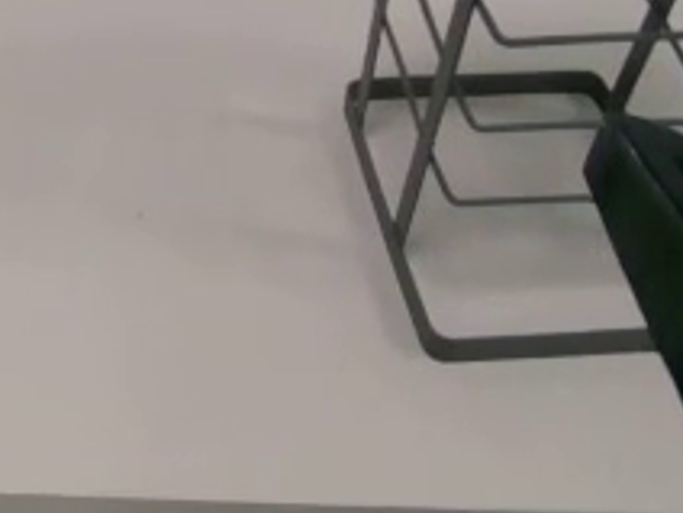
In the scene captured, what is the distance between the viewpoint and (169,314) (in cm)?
38.2

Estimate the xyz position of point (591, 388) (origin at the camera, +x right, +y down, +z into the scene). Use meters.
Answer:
(0.082, 0.045, 0.385)

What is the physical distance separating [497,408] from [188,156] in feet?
0.543

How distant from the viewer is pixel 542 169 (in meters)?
0.463

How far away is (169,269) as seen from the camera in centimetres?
39.9

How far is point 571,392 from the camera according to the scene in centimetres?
38.4

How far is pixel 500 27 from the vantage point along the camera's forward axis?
0.546 m

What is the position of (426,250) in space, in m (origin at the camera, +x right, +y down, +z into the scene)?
(0.031, -0.002, 0.420)

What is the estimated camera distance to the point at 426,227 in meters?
0.428

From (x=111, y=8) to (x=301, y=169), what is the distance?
0.151 meters

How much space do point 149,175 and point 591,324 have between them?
0.179m

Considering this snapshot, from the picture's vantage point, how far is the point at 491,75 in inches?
19.70

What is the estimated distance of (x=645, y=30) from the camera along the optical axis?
44.2cm

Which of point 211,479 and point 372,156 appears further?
point 372,156

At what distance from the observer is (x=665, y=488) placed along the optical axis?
1.184 ft

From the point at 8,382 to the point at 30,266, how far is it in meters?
0.056

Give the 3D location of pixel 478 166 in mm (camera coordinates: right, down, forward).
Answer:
(54, -38, 457)

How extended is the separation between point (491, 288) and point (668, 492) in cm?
9.1

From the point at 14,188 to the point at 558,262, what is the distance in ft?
0.708
